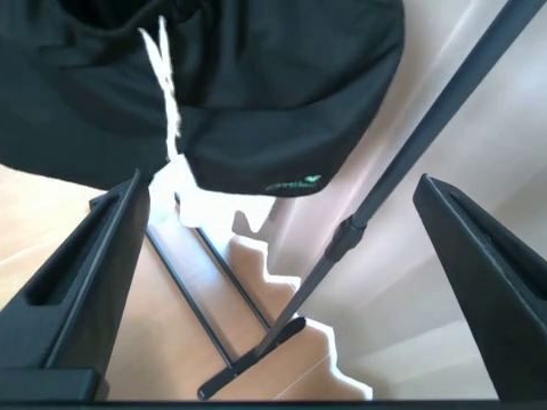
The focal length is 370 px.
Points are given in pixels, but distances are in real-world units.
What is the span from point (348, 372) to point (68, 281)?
4.109 feet

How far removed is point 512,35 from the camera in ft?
0.860

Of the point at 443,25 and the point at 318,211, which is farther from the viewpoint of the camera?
the point at 318,211

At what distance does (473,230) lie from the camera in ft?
0.384

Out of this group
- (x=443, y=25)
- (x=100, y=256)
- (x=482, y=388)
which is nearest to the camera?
(x=100, y=256)

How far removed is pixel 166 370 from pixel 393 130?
90.7cm

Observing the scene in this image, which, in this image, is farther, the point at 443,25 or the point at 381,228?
the point at 381,228

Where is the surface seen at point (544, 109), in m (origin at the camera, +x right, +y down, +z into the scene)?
(0.334, -0.117, 0.464)

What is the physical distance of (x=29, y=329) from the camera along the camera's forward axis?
83 millimetres

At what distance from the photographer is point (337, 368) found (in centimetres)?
120.2

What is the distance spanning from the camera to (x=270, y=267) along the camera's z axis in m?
1.283

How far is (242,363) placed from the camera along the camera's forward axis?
1.120 metres

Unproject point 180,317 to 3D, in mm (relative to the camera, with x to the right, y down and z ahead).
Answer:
(-298, 360, 1163)

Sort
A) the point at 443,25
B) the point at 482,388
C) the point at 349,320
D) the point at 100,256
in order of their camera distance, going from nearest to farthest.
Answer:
1. the point at 100,256
2. the point at 443,25
3. the point at 482,388
4. the point at 349,320

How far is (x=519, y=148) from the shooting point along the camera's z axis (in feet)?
1.669

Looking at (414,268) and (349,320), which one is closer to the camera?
(414,268)

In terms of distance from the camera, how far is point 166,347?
1103 mm

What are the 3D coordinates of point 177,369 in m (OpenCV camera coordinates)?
(-0.287, 0.490, 1.075)

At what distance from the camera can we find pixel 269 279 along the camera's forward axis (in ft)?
4.319

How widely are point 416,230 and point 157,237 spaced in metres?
0.899

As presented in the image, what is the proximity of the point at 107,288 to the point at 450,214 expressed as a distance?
4.46 inches

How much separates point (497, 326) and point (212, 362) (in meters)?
1.131

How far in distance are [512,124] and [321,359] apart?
0.945 m
